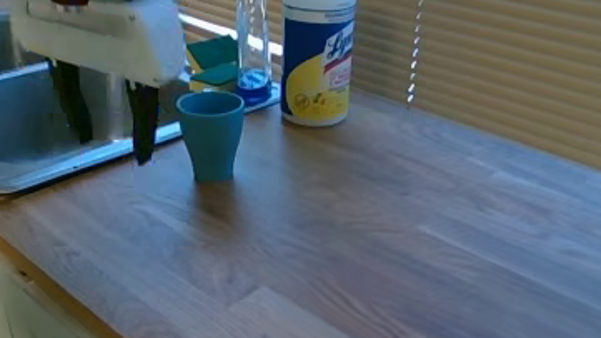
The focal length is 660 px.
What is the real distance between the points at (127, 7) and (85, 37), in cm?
8.0
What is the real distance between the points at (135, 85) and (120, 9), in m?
0.079
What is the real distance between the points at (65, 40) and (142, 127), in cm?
10.6
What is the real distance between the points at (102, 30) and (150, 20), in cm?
6.3
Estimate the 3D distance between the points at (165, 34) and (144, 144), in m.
0.126
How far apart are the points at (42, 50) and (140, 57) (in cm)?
13.9
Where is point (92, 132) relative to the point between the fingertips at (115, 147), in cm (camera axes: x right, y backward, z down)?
-3.0, -2.1, -1.8
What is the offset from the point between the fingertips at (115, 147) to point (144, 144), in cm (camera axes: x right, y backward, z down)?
3.7, 4.1, 0.1
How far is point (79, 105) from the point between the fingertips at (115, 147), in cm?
5.6
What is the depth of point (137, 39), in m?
0.563
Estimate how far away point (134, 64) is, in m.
0.580
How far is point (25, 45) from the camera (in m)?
0.661
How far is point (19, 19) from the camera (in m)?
0.645
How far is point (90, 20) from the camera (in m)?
0.590
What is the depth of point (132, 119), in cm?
63.1
